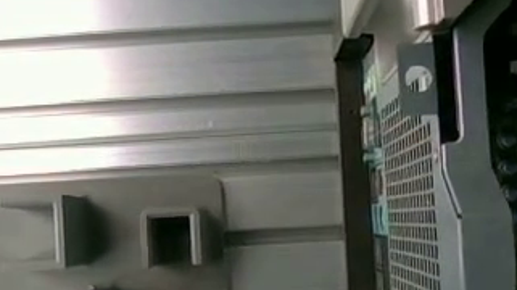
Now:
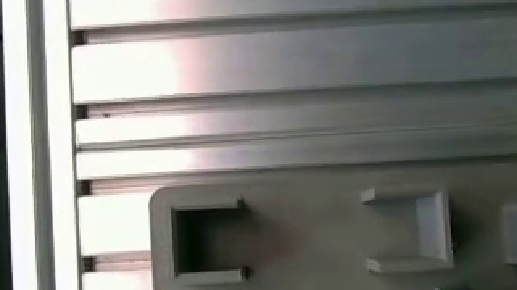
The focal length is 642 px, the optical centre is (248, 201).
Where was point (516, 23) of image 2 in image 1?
[170, 49]
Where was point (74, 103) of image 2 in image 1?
out of view
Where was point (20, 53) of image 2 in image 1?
out of view
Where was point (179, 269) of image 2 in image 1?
out of view
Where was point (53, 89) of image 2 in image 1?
out of view
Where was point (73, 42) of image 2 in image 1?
out of view
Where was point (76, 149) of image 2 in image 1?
out of view
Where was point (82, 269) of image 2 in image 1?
out of view
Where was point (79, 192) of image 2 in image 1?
out of view
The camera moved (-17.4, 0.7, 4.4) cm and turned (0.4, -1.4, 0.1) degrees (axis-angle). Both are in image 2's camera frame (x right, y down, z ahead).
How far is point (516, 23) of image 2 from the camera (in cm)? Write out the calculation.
Same point in image 1: (170, 49)
Lens distortion: small
Corrected for the turn = (170, 49) rotated by (-0.4, 1.4, -0.1) degrees = (186, 54)
Parallax in x = 186 − 516 = -330 px
Pixels from centre = 186 − 248 = -62 px
Depth = (focal length × move right − pixels from centre × move ahead) ÷ parallax = (642 × (-17.4) − (-62) × 4.4) ÷ (-330) = (-11170.8 − (-272.8)) ÷ (-330) = -10898 ÷ (-330) = 33.0 cm
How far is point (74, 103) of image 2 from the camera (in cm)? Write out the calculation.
Same point in image 1: out of view, so can't triangulate
Depth by eye ≈ 33.8 cm
